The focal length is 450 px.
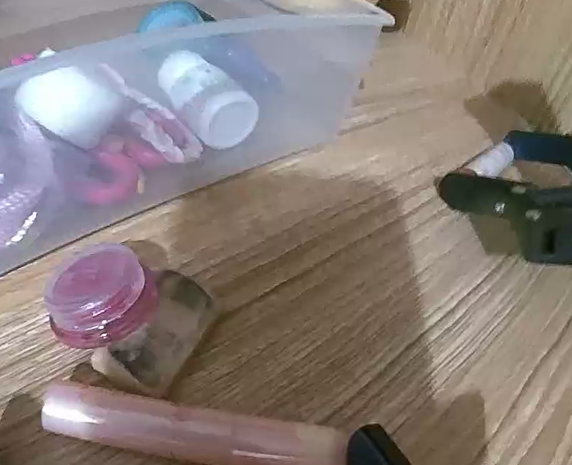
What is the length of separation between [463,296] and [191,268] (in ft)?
0.381

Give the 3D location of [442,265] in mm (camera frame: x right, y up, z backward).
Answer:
(71, -12, -194)

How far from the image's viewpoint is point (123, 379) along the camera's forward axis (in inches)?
4.49

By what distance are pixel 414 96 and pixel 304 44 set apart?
0.173 metres

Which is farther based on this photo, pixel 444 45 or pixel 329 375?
pixel 444 45

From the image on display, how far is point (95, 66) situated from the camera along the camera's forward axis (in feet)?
0.345

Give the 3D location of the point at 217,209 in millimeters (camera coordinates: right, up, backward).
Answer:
(-27, 9, -180)

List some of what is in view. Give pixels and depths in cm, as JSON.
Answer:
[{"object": "glossy pale pink cylindrical tube", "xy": [192, 433], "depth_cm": 10.4}, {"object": "ribbed pink lid", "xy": [100, 297], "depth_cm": 11.9}]

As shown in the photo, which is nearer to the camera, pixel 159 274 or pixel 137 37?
pixel 137 37

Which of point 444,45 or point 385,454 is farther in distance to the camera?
point 444,45

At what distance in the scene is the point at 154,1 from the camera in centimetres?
26.5

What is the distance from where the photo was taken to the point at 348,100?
21.7cm

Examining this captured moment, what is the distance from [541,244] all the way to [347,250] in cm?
8.4

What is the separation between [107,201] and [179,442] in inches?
3.42

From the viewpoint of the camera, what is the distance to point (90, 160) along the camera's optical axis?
0.424 feet

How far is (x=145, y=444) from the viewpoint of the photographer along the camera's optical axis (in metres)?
0.102

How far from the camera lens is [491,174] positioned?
243 mm

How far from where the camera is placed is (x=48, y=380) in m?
0.114
